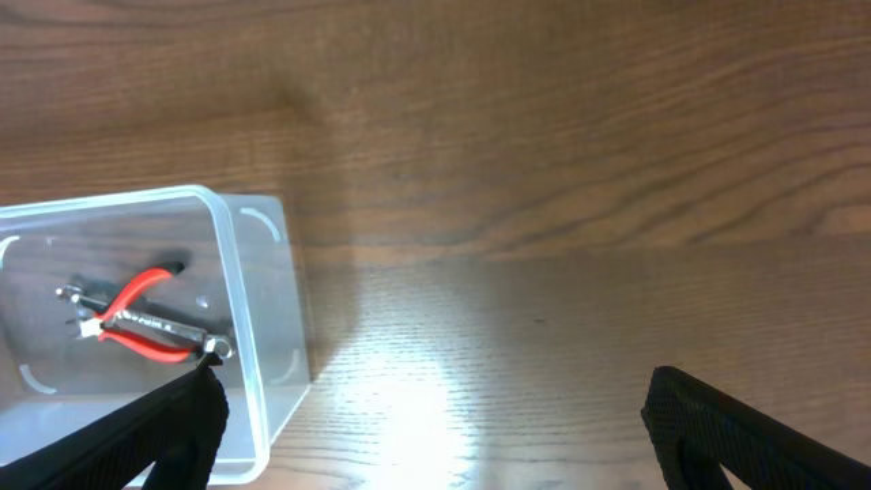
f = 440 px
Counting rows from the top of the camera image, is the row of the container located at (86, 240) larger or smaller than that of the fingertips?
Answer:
smaller
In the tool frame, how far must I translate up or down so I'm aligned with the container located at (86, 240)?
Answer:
down: 0.081 metres
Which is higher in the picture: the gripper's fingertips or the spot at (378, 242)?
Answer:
the spot at (378, 242)
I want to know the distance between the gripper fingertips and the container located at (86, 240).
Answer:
0.404 metres
